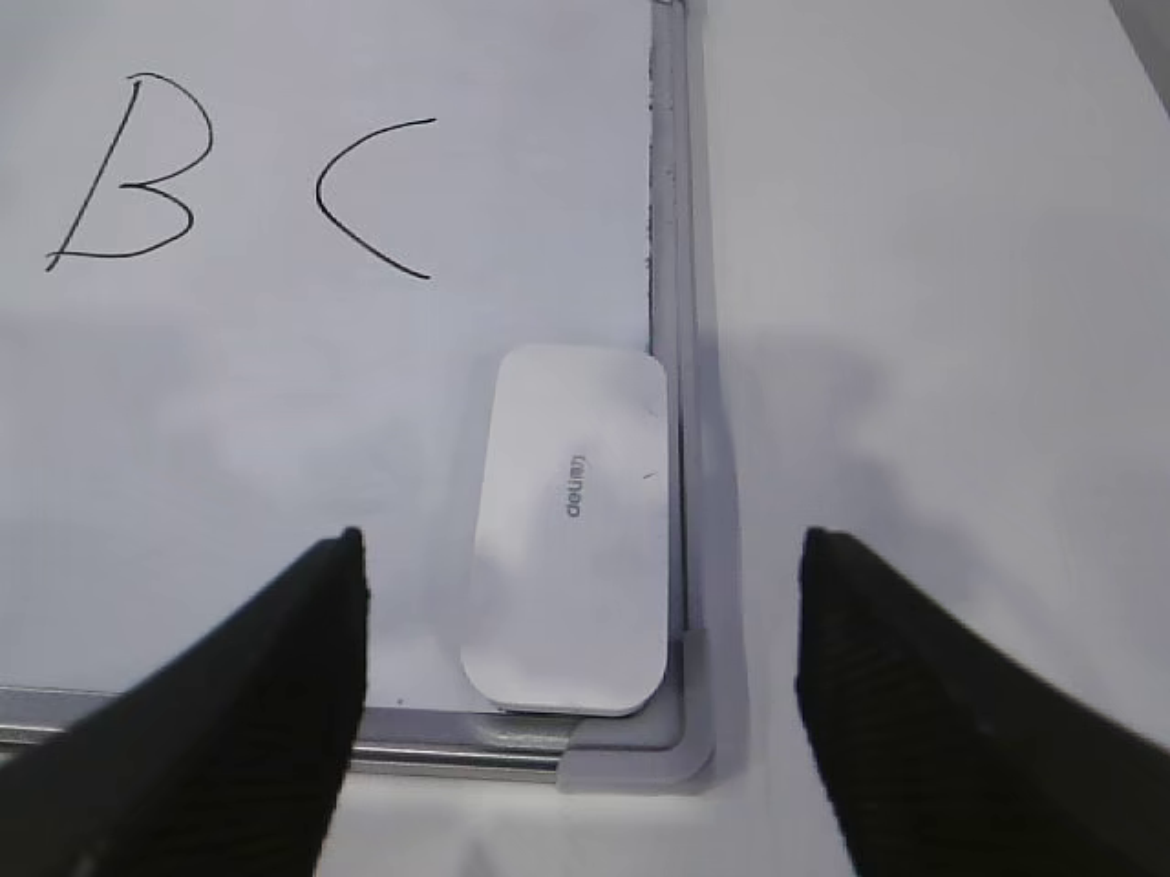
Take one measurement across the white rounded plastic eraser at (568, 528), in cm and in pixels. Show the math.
True size ≈ 6.1 cm
Edges: (476, 522), (667, 536)
Size in pixels = √((667 - 476)² + (536 - 522)²) = 192 px
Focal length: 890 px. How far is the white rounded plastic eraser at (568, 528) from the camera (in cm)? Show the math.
Depth = focal length × true size / size in pixels = 890 × 6.1 / 192 = 28.3 cm
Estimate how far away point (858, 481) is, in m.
0.346
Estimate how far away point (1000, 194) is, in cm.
43.9
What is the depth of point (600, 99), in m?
0.456
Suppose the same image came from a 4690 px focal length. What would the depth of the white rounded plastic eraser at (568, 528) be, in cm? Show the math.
Depth = focal length × true size / size in pixels = 4690 × 6.1 / 192 = 149.0 cm
